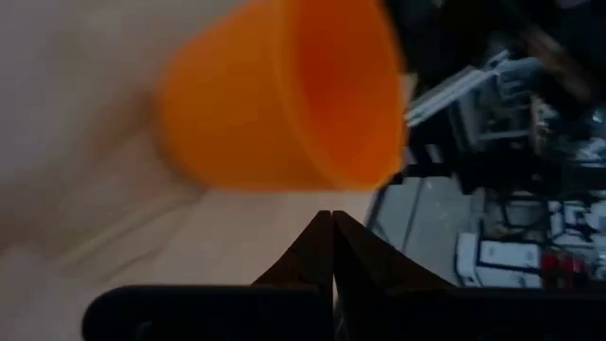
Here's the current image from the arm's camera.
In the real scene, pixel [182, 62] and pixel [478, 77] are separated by 15.1 inches, point to point.
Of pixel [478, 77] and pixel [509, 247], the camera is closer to pixel [478, 77].
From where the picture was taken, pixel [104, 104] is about 5.1 inches away.
